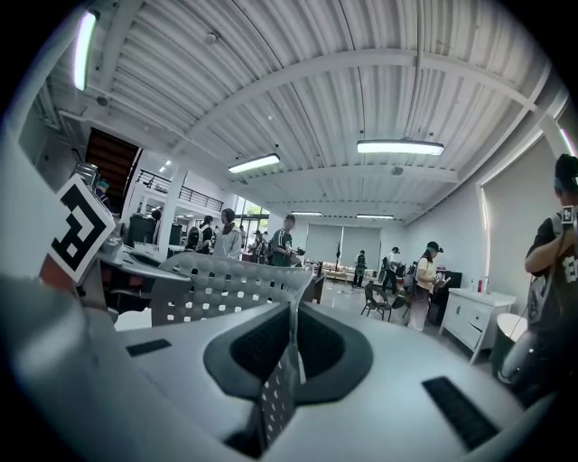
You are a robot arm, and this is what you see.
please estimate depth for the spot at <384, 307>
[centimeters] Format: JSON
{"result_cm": 177}
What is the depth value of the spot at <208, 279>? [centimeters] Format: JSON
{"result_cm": 18}
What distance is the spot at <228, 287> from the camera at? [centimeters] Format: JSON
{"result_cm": 20}
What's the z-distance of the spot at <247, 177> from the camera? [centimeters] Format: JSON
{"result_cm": 342}
